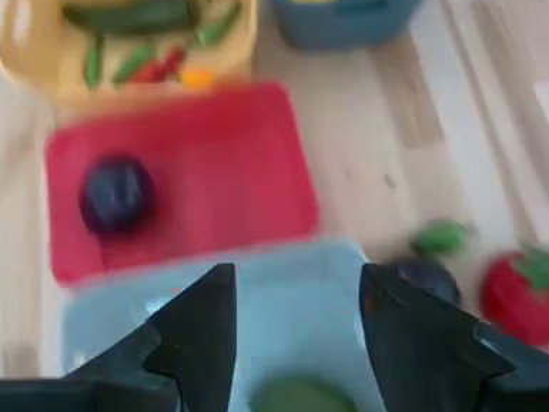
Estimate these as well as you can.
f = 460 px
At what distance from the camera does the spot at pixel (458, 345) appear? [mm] Roughly 68 millimetres.
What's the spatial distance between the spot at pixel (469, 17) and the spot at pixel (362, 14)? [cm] They're about 12.5 centimetres apart.
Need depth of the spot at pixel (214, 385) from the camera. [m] Somewhere near 0.079 metres.
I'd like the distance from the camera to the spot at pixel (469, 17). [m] Looks like 0.432 metres.
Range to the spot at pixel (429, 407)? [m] Depth: 0.074 metres.
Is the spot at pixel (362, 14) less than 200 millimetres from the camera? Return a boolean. false
